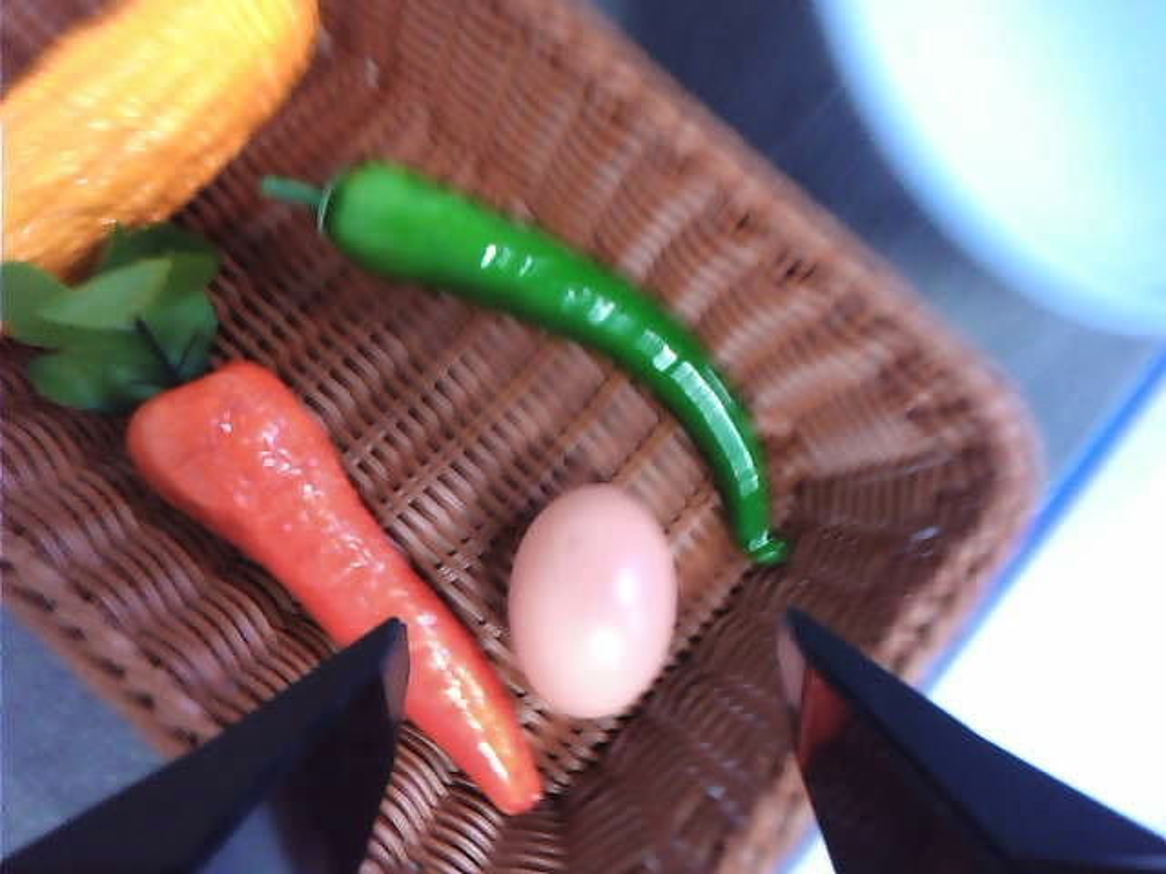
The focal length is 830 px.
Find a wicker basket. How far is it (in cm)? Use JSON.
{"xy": [463, 417], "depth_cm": 25.3}
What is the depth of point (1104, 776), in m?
0.26
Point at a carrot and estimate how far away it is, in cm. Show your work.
Position in the image: (225, 445)
Edges: (172, 388), (527, 744)
Size in pixels = √((527 - 172)² + (744 - 388)²) = 503 px
Real size ≈ 13.0 cm
Depth = focal length × real size / size in pixels = 830 × 13.0 / 503 = 21.5 cm
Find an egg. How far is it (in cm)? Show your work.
Position in the image: (593, 578)
Edges: (593, 485), (593, 716)
Size in pixels = 716 - 485 = 231 px
Real size ≈ 6.1 cm
Depth = focal length × real size / size in pixels = 830 × 6.1 / 231 = 21.9 cm
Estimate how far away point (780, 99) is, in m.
0.29
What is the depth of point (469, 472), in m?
0.25
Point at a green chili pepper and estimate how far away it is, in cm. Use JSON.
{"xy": [398, 223], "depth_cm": 22.3}
